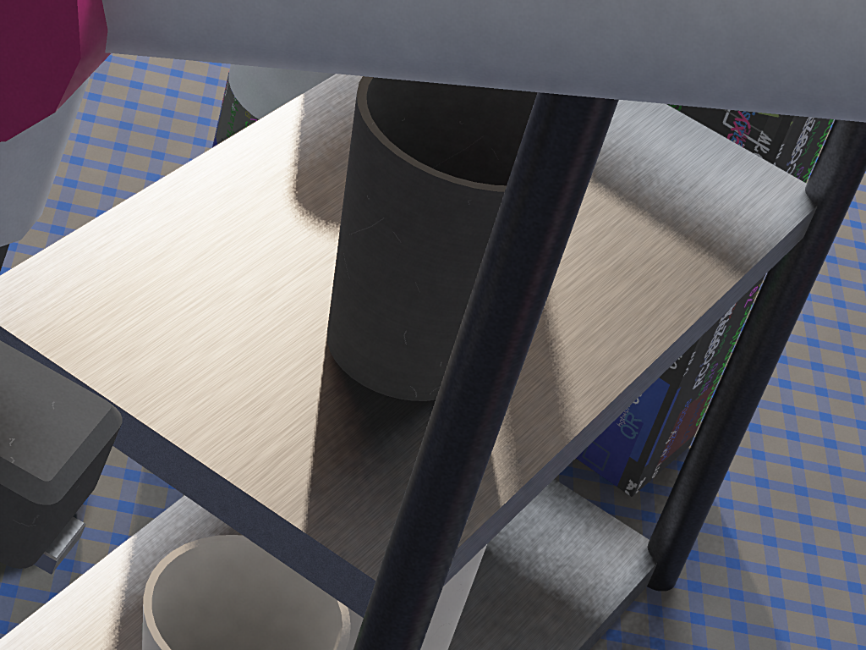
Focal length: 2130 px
Now determine: the cup seen at (x=417, y=225) or pixel (x=540, y=537), which is farther from the camera? Return JSON.
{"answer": "pixel (x=540, y=537)"}
Distance from pixel (x=351, y=622) to pixel (x=369, y=490) (millimetres)? Return JSON.
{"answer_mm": 183}
What is the depth value of pixel (x=351, y=622) (millimetres)? Return JSON.
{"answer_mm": 822}
What is the distance between the camera and pixel (x=551, y=501) (millimetres)? Return JSON.
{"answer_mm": 976}
Determine whether pixel (x=775, y=231) is located at a distance greater than 2000 mm from the camera. Return JSON.
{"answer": false}
Is pixel (x=369, y=490) more in the foreground than pixel (x=64, y=567)? Return JSON.
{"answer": true}
I want to know how far pixel (x=160, y=574) is from the camera. I need it in millimetres. Return JSON.
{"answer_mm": 774}
